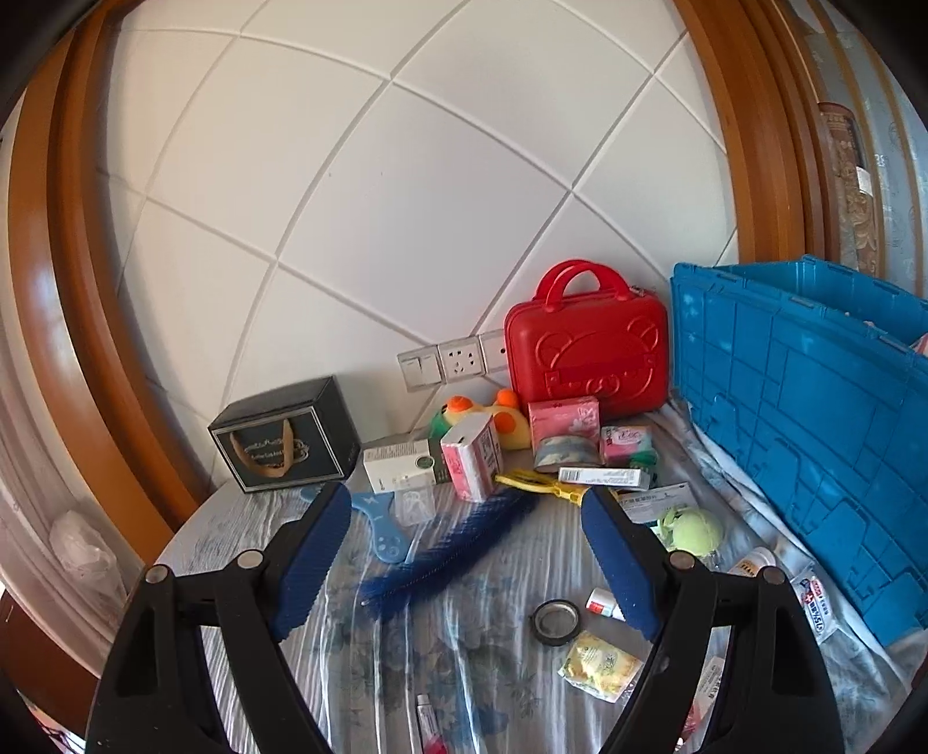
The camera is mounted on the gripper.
what depth is the dark blue bottle brush at
Answer in m. Number only. -> 0.446
Of the yellow sachet and the green plush ball, which lies nearer to the camera? -> yellow sachet
For a two-finger grasp, how wide is one of the wall sockets (m)? Number only. -> 0.082
For the cloth-covered table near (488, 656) and the black gift box, whose distance to the camera is larger? -> black gift box
At what distance from the camera does the red case appear (m)? Number only. -> 0.574
